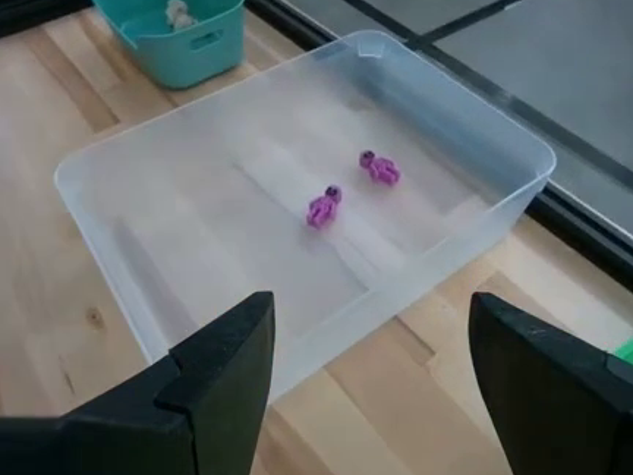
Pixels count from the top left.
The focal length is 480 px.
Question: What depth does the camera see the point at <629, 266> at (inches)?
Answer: Measured from the camera, the point at <629, 266> is 11.4 inches away.

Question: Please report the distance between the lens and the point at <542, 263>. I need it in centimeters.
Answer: The depth of the point at <542, 263> is 31.2 centimeters.

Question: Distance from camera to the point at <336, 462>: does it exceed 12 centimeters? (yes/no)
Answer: Yes

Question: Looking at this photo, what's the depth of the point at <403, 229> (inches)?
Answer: The point at <403, 229> appears at a camera distance of 13.1 inches.

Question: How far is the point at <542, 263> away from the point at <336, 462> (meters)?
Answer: The direct distance between the point at <542, 263> and the point at <336, 462> works out to 0.185 meters.

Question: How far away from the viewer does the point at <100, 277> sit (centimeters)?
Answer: From the lens, the point at <100, 277> is about 32.1 centimeters away.

